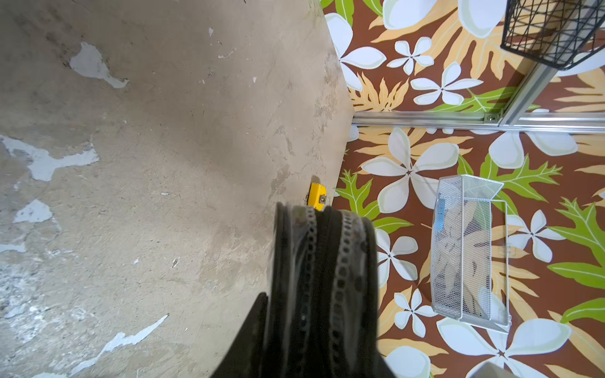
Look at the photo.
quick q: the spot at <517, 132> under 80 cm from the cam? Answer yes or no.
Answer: yes
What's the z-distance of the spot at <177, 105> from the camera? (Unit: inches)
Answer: 7.8
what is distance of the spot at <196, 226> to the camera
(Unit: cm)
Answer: 23.6
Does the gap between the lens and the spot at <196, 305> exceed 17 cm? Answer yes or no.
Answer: yes
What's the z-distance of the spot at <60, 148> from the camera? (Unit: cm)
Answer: 13.9
